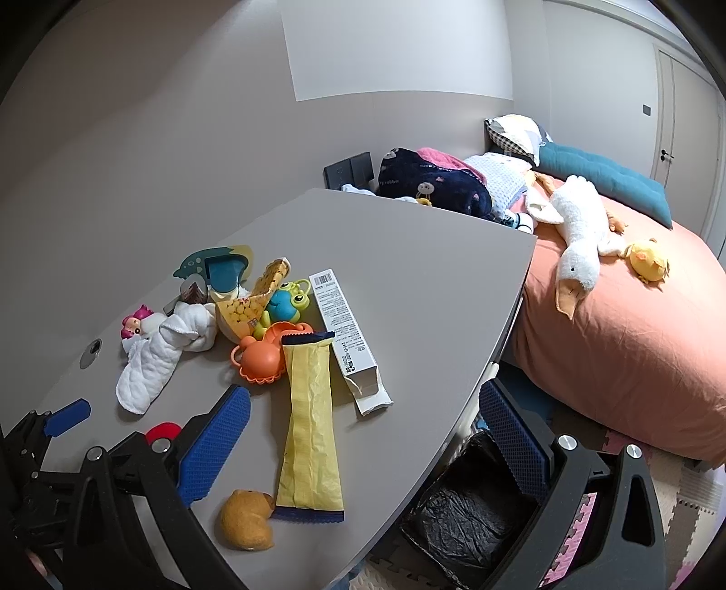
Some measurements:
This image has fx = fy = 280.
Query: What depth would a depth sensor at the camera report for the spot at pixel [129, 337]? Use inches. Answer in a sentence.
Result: From where the picture was taken, the spot at pixel [129, 337] is about 10.2 inches away.
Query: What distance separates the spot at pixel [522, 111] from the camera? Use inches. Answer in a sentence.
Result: The spot at pixel [522, 111] has a depth from the camera of 72.7 inches.
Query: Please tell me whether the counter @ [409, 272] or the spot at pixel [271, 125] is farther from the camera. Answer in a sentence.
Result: Measured from the camera, the farther of the counter @ [409, 272] and the spot at pixel [271, 125] is the spot at pixel [271, 125].
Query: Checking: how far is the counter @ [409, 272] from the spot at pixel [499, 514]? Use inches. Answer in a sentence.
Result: Measured point to point, the counter @ [409, 272] and the spot at pixel [499, 514] are 31.3 inches apart.
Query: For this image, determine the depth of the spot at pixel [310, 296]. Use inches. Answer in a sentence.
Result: Measured from the camera, the spot at pixel [310, 296] is 11.4 inches away.
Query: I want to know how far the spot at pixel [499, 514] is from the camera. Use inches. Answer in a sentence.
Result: From the viewpoint of this photo, the spot at pixel [499, 514] is 23.1 inches away.
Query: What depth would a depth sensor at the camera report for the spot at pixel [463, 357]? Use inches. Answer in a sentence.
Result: The photo places the spot at pixel [463, 357] at a depth of 9.0 inches.
